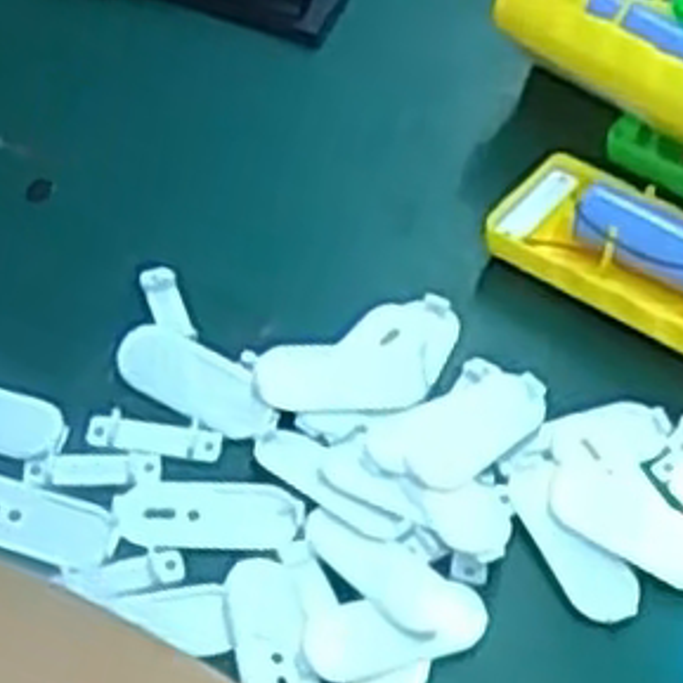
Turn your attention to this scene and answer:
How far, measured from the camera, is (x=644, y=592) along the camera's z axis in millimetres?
403

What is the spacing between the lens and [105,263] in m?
0.47

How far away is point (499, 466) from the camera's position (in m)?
0.42

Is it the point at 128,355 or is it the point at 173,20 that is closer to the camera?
the point at 128,355

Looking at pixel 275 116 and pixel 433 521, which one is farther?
pixel 275 116

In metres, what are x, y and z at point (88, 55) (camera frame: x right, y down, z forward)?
(-0.086, -0.097, 0.525)

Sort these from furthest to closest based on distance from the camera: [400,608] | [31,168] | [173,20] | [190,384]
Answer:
[173,20]
[31,168]
[190,384]
[400,608]

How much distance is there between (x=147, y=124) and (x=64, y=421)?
123 millimetres

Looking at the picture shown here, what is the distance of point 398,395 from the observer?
1.432 ft

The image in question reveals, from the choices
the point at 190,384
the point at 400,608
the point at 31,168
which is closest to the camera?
the point at 400,608

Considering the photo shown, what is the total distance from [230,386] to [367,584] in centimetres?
7.2

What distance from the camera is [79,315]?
46.8cm

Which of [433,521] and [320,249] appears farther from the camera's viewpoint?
[320,249]

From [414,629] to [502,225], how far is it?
13.3 cm

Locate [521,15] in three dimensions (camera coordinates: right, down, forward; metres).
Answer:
(0.055, -0.100, 0.481)

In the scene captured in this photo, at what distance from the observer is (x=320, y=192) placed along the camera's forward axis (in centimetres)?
48.9

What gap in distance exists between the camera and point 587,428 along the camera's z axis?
429 millimetres

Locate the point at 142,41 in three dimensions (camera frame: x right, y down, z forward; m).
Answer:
(-0.068, -0.103, 0.532)

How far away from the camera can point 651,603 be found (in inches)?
15.80

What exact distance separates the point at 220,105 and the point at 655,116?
0.464ft

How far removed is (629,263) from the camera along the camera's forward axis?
443 mm

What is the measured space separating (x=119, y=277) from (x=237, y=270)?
0.120ft

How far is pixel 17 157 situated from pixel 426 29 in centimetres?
14.8
